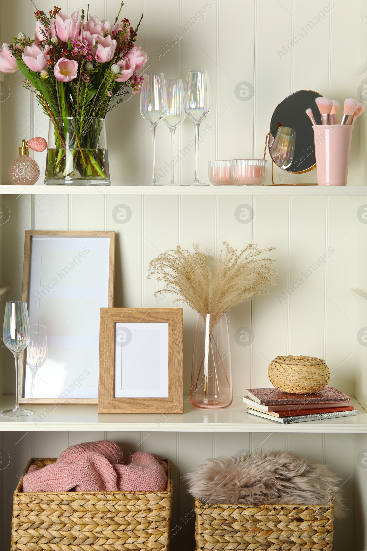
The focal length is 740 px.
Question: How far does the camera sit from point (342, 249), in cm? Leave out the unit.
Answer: 166.8

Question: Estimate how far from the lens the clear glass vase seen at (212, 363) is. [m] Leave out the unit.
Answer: 1.580

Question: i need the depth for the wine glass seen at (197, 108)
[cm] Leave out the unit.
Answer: 151.1

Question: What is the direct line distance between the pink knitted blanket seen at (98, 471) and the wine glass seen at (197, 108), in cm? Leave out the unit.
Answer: 77.3

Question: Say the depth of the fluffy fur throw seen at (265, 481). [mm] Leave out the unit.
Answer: 1511

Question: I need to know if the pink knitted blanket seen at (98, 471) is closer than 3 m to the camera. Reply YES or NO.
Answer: YES.

